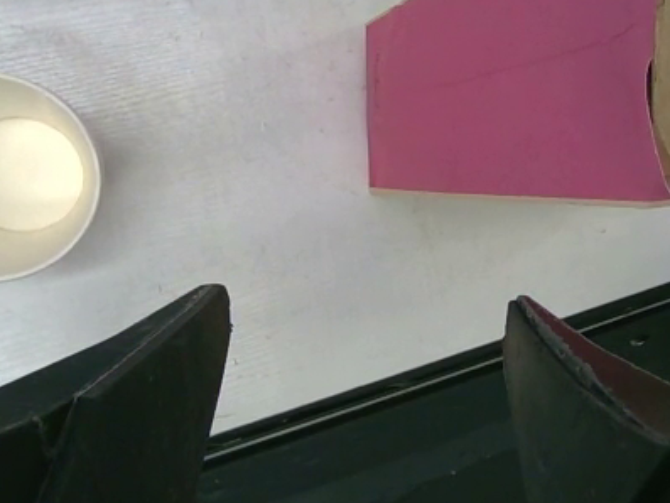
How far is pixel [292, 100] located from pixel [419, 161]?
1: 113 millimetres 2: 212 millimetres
1
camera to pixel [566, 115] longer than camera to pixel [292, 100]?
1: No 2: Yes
1
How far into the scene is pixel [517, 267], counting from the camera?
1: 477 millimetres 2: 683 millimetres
1
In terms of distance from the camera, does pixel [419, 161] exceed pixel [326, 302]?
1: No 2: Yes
1
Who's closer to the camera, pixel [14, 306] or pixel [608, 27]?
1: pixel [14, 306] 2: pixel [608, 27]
2
